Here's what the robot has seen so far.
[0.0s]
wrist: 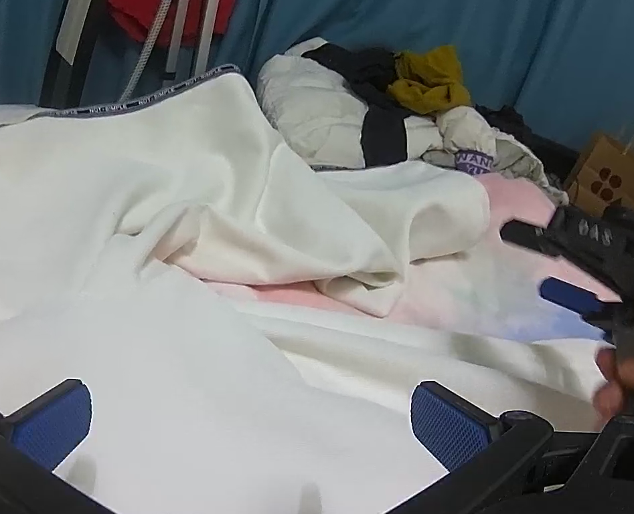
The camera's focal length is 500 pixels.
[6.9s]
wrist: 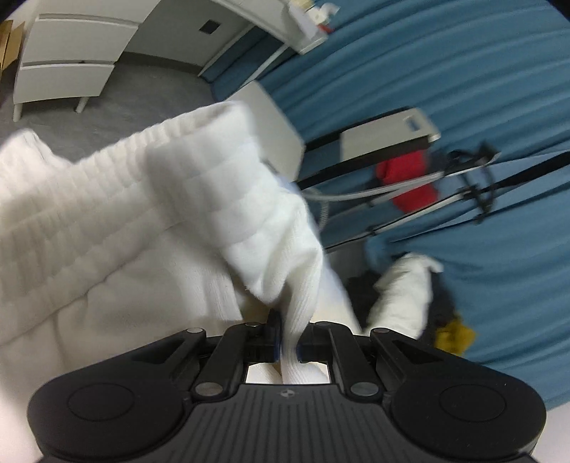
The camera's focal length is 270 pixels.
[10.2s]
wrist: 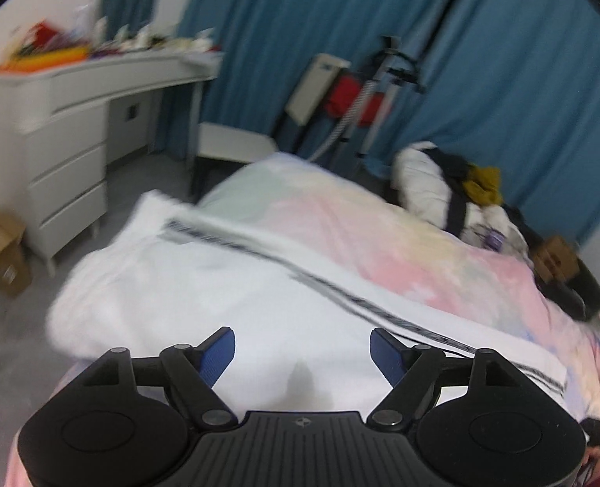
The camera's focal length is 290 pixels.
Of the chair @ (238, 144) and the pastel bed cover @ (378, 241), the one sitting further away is the chair.
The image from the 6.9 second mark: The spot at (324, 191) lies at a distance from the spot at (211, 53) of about 117.2 cm.
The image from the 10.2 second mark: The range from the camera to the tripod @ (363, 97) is 128.6 cm.
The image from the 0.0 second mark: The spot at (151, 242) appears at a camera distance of 32.7 cm.
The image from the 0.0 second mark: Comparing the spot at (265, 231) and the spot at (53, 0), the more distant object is the spot at (53, 0).
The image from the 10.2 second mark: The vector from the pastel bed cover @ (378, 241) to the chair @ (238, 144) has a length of 102.3 cm.
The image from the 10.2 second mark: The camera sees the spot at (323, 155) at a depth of 168.4 cm.
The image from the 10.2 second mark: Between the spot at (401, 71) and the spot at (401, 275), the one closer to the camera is the spot at (401, 275).
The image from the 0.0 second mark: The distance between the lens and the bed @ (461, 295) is 51.8 cm.
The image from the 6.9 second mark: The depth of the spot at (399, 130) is 86.5 cm.
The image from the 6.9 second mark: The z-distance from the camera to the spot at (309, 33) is 89.8 cm.
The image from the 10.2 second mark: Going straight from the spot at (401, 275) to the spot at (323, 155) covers 128.1 cm.
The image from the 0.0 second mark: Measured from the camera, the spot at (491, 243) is 62.0 cm away.
